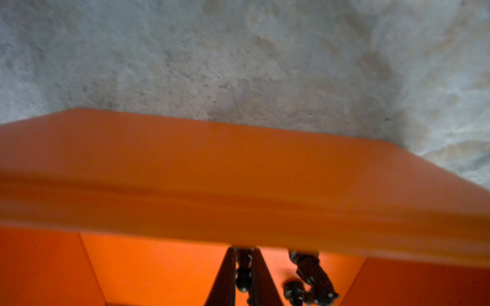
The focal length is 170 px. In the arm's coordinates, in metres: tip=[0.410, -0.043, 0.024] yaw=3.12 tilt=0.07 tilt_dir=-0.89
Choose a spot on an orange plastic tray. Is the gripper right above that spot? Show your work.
Orange plastic tray: at (238, 185)
Where the gripper would land: (240, 248)
Offset right in the picture: about 0.001 m
Offset up in the picture: about 0.064 m
Picture right, in the arm's axes = (cos(yaw), sin(yaw)) = (cos(3.12), sin(3.12)) = (-1.000, 0.022)
Picture up, in the arm's axes = (-sin(yaw), cos(yaw)) = (-0.022, -1.000)
Move = offset right * picture right + offset up * picture up = 0.001 * (-1.000, 0.022) + 0.064 * (-0.022, -1.000) = (-0.002, -0.064) m
Goal = tip + move = (0.410, -0.043) + (-0.002, -0.064) = (0.408, -0.107) m
Length of the move = sqrt((-0.002)^2 + (-0.064)^2) = 0.064 m
Lined up (within 0.02 m)? 0.064 >= 0.02, so no
